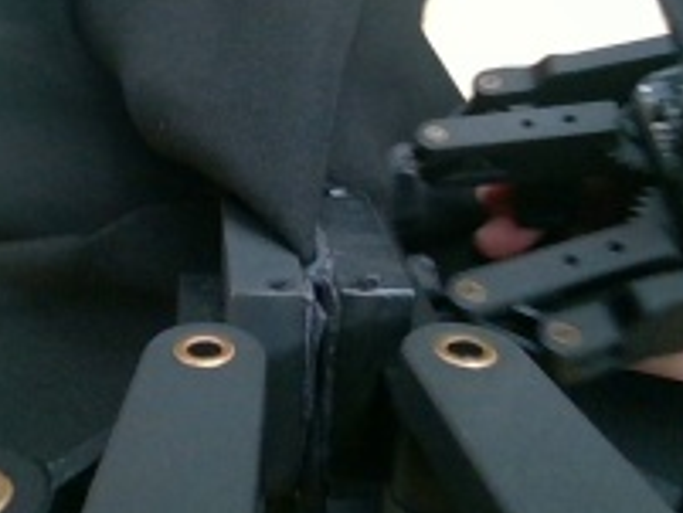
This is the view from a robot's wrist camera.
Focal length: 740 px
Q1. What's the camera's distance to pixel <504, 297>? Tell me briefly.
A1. Depth: 17 centimetres.

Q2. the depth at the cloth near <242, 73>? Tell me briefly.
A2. Looks like 13 centimetres.

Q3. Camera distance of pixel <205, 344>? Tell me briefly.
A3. Approximately 8 centimetres.

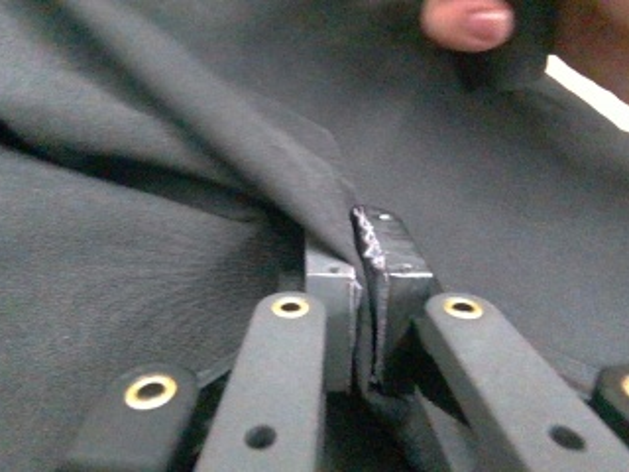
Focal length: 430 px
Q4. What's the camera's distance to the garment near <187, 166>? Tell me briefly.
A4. Depth: 13 centimetres.

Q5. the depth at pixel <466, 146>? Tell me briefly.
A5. Looks like 18 centimetres.

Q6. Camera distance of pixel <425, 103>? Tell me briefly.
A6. Approximately 18 centimetres.

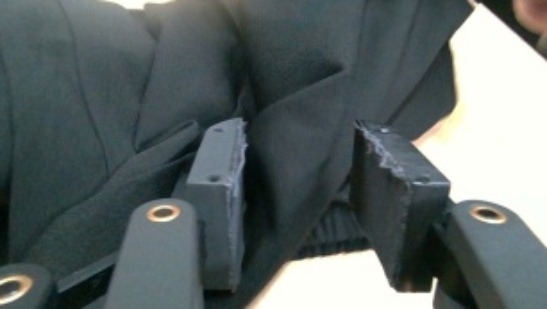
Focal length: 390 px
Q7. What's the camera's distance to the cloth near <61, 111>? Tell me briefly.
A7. Depth: 14 centimetres.

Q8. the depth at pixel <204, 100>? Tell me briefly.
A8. Looks like 17 centimetres.

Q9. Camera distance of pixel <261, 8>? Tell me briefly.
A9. Approximately 16 centimetres.

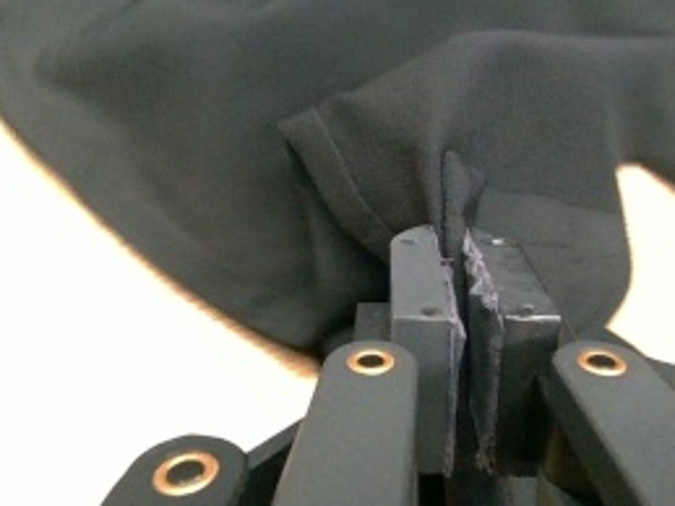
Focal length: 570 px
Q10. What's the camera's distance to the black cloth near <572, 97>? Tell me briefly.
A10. Depth: 19 centimetres.

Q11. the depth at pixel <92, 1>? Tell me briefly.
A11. Looks like 19 centimetres.

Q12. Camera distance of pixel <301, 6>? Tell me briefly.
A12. Approximately 19 centimetres.

